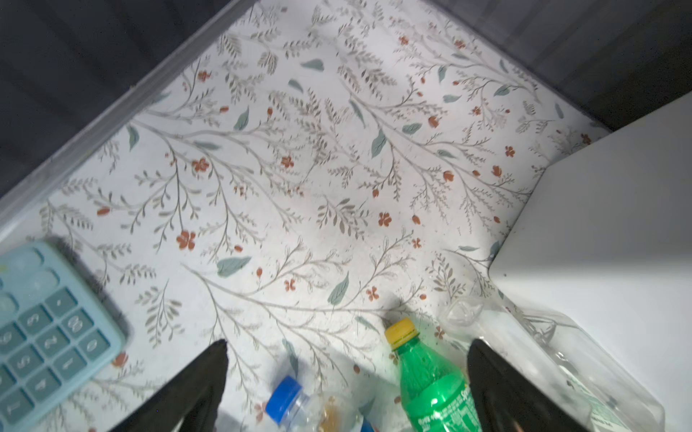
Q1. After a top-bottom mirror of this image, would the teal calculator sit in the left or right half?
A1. left

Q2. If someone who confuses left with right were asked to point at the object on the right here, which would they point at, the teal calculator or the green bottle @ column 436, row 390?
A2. the teal calculator

